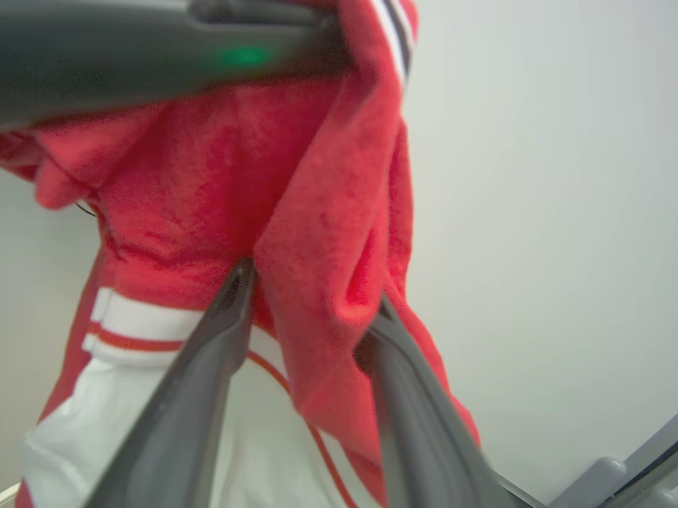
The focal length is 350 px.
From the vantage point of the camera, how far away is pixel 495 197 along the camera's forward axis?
565 mm

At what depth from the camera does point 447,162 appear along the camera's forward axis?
58.1 centimetres

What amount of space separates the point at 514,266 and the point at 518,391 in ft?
0.743

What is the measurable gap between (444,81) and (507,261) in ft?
0.991

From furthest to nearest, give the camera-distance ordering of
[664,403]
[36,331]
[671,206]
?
[36,331]
[664,403]
[671,206]

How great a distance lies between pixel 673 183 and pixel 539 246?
6.89 inches

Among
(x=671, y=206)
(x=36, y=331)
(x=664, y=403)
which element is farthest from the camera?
(x=36, y=331)

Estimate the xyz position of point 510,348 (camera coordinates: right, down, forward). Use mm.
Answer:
(289, 161, 612)

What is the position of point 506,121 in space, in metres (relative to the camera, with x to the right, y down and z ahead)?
(0.247, -0.197, 0.532)

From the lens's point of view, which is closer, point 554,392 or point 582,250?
point 582,250

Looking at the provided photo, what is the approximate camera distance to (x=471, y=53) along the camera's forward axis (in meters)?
0.528

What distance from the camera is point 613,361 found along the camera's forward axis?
0.551m

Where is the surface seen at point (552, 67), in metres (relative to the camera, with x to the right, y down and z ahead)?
(0.293, -0.257, 0.492)

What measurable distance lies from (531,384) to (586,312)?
0.155 meters

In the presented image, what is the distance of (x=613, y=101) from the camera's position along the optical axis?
473mm

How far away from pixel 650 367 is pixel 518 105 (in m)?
0.432

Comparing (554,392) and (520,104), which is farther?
(554,392)

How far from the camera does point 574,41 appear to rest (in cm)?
47.4

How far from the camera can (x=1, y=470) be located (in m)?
0.422

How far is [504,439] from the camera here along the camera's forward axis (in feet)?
2.157

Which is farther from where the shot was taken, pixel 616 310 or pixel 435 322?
pixel 435 322

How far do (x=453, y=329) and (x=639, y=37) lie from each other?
48.8 cm

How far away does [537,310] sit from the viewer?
1.903ft
